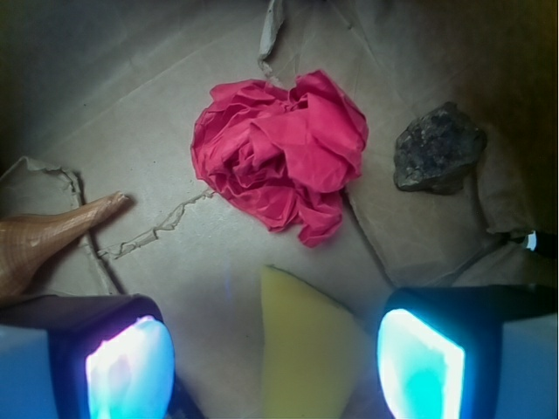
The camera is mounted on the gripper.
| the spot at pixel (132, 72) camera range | 13 centimeters. |
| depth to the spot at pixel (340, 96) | 8 centimeters. |
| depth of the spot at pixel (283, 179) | 10 centimeters. |
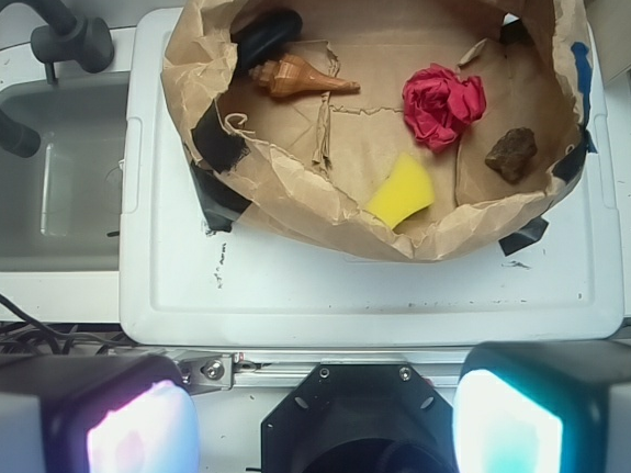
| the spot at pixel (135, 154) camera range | 30 centimeters. |
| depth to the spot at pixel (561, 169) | 17 centimeters. |
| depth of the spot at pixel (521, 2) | 24 centimeters. |
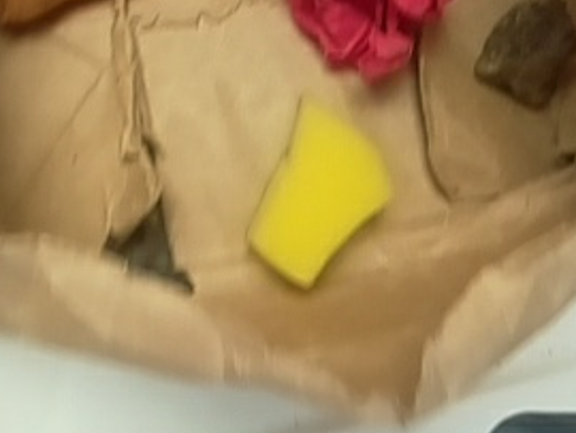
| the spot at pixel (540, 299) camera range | 16 centimeters. |
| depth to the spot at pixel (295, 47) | 27 centimeters. |
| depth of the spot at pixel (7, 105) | 25 centimeters. |
